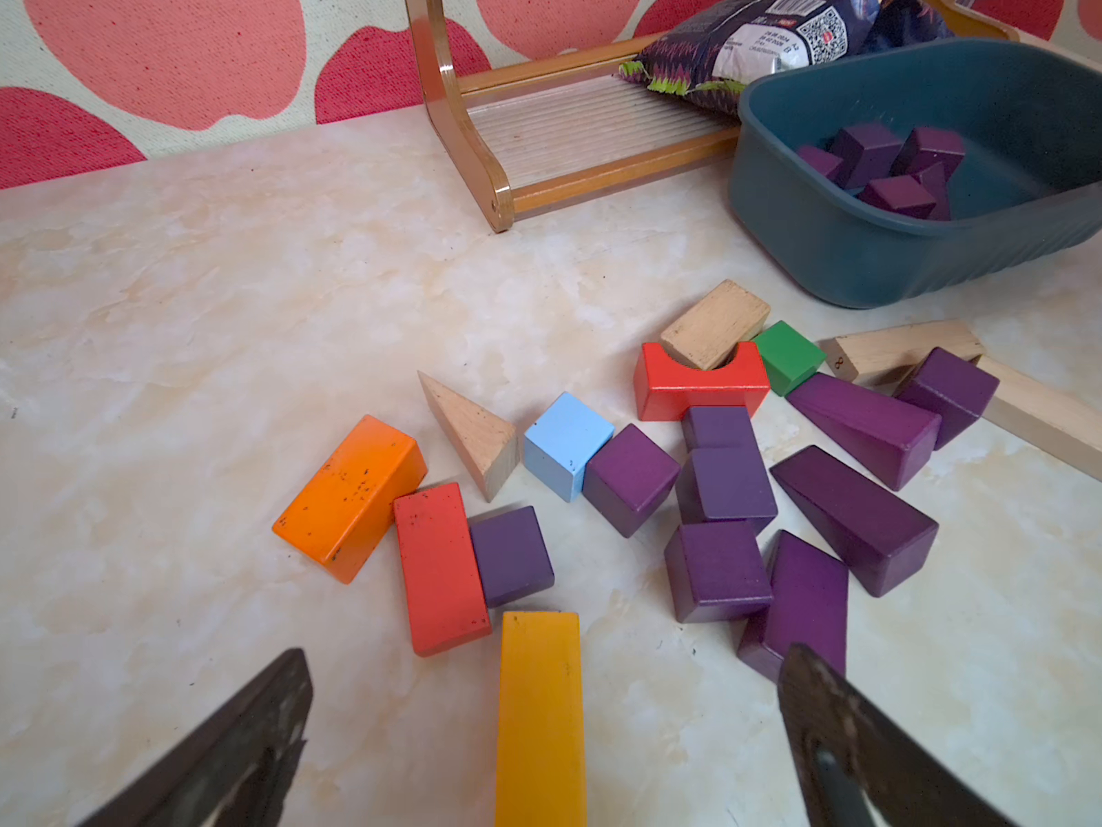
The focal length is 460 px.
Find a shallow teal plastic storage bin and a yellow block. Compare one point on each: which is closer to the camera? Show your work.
Shallow teal plastic storage bin: pixel (1036, 110), depth ≈ 31.2 cm
Yellow block: pixel (540, 739), depth ≈ 15.4 cm
Depths: 15.4 < 31.2
Answer: yellow block
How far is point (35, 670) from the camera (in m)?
0.183
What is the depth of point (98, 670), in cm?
18.3
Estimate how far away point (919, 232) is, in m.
0.223
